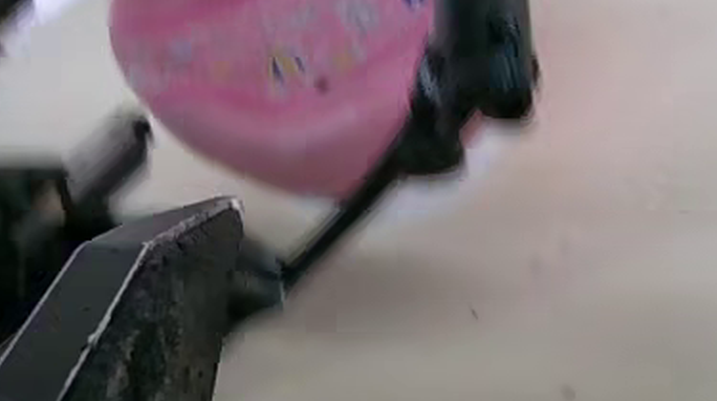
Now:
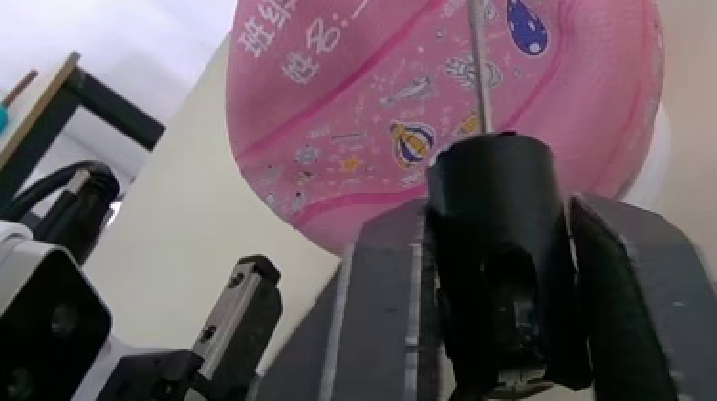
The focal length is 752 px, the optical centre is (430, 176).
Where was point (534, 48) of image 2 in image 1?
[414, 3]
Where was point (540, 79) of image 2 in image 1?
[411, 32]
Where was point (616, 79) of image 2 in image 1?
hidden
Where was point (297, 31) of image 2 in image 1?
out of view
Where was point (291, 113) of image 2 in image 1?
[176, 6]
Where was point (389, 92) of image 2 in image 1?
[274, 14]
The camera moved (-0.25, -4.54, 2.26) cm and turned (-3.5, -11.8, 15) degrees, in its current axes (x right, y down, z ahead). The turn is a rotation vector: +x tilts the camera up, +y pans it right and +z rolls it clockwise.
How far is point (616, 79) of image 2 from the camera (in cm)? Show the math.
Same point in image 1: hidden, so can't triangulate
Estimated depth ≈ 24.1 cm
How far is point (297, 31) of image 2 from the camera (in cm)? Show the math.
Same point in image 1: out of view, so can't triangulate
Estimated depth ≈ 31.0 cm
